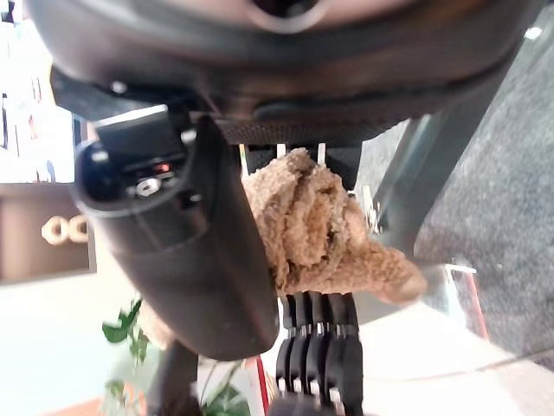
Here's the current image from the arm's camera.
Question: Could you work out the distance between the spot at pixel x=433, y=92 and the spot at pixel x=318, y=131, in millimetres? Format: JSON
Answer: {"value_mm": 30}

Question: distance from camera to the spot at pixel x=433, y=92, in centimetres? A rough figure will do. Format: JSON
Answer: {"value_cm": 5}

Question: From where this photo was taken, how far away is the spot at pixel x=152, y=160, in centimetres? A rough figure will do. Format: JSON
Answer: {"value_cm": 6}

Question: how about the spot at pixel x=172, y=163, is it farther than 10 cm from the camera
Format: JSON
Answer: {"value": false}

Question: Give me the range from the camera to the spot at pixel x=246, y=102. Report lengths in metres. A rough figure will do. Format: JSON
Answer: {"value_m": 0.06}

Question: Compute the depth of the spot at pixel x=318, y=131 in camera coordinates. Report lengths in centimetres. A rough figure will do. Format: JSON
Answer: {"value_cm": 8}

